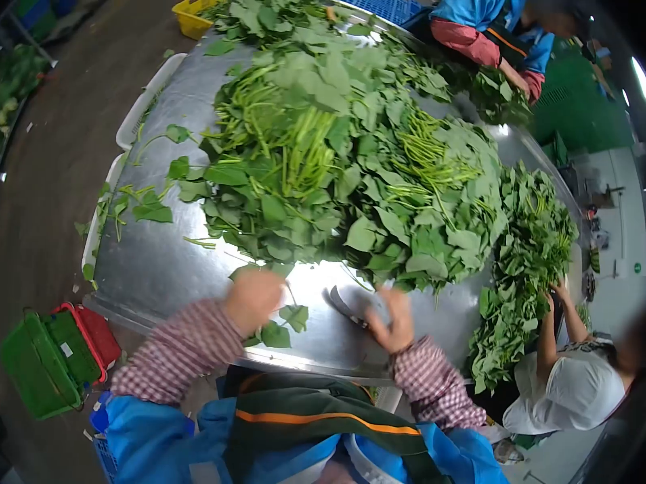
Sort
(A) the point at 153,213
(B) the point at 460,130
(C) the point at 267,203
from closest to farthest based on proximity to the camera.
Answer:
(C) the point at 267,203, (A) the point at 153,213, (B) the point at 460,130

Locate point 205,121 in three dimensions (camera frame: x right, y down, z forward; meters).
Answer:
(-0.252, -0.270, 0.457)

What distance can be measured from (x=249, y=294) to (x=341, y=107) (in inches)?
12.44

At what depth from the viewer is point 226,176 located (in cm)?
37.3

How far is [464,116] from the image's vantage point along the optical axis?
666 mm

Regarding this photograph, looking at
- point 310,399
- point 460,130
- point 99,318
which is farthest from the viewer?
point 99,318

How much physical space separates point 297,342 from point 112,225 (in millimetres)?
482

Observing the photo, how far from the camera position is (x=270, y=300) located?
0.359m

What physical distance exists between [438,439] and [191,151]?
66.0 cm

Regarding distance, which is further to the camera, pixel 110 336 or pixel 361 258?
pixel 110 336

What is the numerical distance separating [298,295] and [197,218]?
0.260 metres

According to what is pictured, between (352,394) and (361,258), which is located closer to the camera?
(352,394)

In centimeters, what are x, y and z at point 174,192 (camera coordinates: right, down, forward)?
(-29.7, -10.2, 43.0)

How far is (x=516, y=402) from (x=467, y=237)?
0.808m

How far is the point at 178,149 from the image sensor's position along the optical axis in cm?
44.6

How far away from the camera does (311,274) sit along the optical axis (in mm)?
514

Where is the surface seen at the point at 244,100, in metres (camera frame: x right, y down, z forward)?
(-0.120, -0.228, 0.335)

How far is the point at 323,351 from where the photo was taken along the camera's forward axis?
20.11 inches

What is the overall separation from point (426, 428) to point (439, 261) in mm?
294

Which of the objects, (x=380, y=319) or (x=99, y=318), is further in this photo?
(x=99, y=318)

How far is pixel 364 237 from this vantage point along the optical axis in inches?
16.29

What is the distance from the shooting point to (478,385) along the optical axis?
0.568 meters

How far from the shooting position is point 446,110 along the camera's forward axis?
25.28 inches
